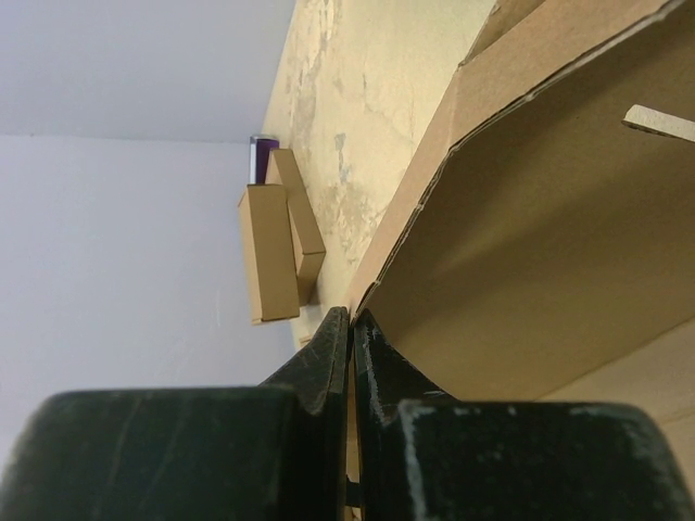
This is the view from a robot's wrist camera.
1. For a narrow frame that holds only half the photo, left or right, which half should go in so the part of the cardboard near [529, 257] is included?
Right
2. Is more or less of the cardboard near [529, 257] found on the photo's left half than on its right half?
Less
